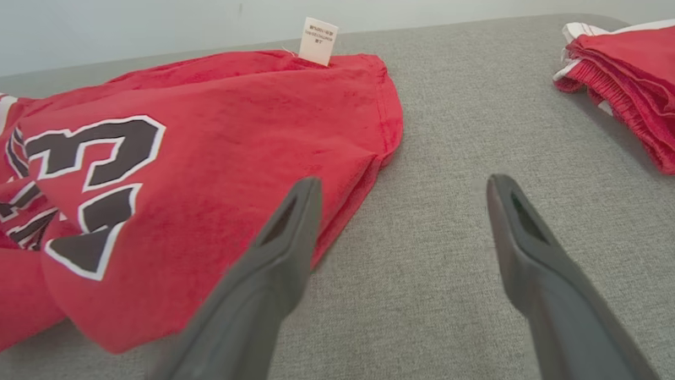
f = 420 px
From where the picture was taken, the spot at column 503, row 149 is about 0.255m away.
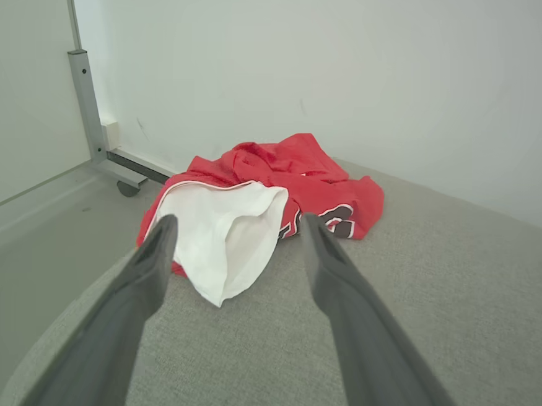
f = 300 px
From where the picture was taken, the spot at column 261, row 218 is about 0.267m away.
